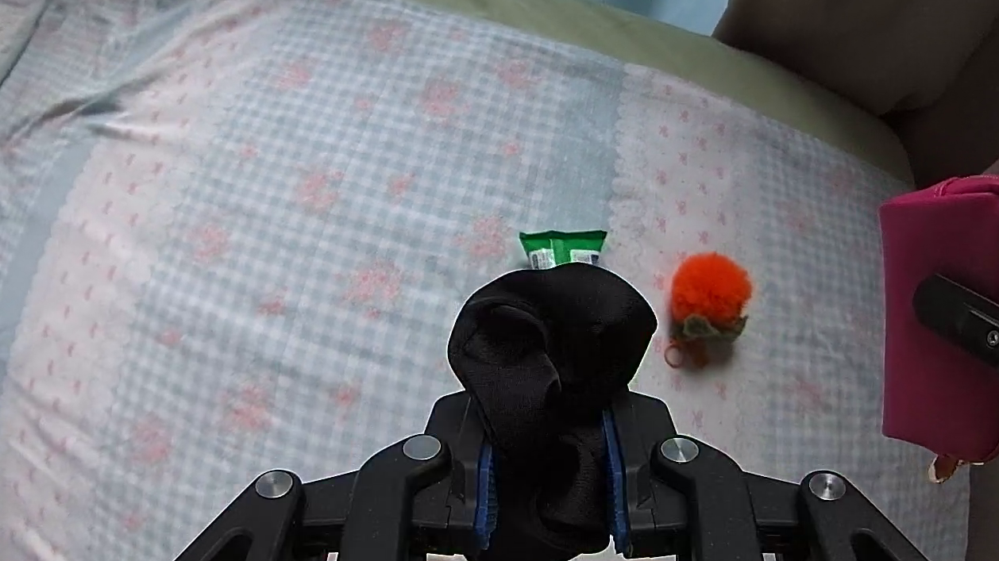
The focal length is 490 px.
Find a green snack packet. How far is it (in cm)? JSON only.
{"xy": [564, 247], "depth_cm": 42.0}
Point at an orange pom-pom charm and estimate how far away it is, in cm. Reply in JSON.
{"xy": [708, 303], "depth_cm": 40.0}
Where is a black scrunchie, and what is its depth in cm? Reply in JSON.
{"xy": [552, 351], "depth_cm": 8.8}
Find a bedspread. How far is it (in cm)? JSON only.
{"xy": [234, 224], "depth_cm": 38.8}
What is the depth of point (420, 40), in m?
0.518
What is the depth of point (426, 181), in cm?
45.2
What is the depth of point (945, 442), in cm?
12.4
